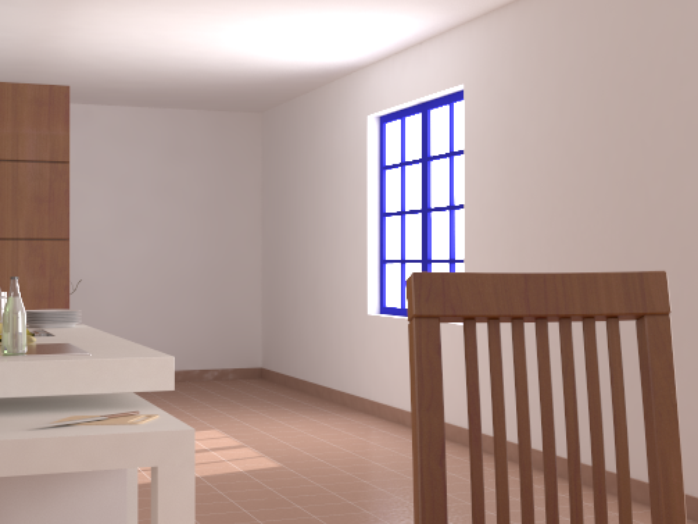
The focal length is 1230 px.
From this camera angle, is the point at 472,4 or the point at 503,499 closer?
the point at 503,499

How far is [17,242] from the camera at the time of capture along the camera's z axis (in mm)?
6491

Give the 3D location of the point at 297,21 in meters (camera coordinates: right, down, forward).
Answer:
(-0.30, -1.41, 7.30)

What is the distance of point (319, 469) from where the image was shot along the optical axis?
21.3ft

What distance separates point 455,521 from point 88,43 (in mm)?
4489

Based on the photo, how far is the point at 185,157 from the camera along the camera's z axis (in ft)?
37.8

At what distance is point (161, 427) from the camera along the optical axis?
3.28m

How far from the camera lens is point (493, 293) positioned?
4.91 feet

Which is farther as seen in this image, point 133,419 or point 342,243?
point 342,243

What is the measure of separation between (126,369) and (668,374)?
2397mm

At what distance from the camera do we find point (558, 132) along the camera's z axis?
6168 millimetres

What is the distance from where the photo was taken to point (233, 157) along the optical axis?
11677 millimetres

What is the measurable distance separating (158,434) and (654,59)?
10.2 ft

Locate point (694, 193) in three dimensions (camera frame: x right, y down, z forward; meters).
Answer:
(1.44, -0.28, 5.03)

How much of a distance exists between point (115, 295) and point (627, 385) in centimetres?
671

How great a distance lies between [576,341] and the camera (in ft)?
19.7

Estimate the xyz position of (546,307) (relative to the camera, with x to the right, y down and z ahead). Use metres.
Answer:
(0.24, 0.06, 1.50)

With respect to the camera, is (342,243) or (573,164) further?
(342,243)

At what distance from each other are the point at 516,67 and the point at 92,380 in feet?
12.1

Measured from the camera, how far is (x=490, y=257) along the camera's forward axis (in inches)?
273

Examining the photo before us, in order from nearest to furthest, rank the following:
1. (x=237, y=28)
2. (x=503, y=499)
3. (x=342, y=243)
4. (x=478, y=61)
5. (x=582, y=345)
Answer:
(x=503, y=499)
(x=582, y=345)
(x=478, y=61)
(x=237, y=28)
(x=342, y=243)

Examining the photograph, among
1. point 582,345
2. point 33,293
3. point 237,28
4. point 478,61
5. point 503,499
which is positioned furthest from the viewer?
point 237,28

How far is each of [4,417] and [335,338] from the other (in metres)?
6.16
